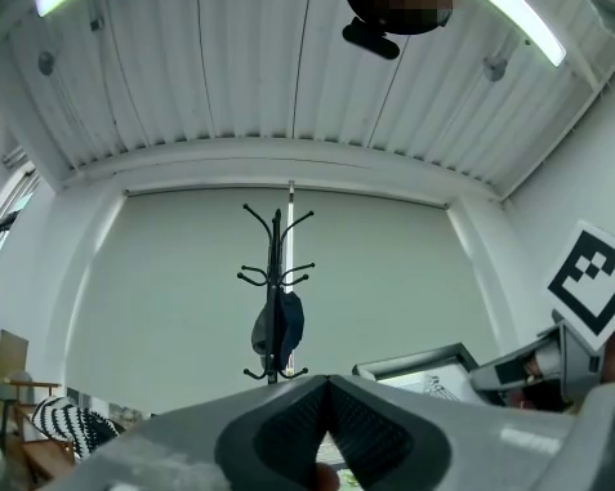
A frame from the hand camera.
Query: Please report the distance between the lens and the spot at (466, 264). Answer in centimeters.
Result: I'd estimate 147.3 cm.
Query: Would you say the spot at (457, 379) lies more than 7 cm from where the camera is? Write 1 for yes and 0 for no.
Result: 1
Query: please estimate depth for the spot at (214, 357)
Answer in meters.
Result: Approximately 0.940 m.
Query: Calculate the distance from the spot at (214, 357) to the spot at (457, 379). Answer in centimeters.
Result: About 116.8 cm, straight-line.
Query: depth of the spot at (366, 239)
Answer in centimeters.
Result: Maybe 150.5 cm.
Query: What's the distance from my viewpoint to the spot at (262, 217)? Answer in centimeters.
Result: Its depth is about 154.8 cm.
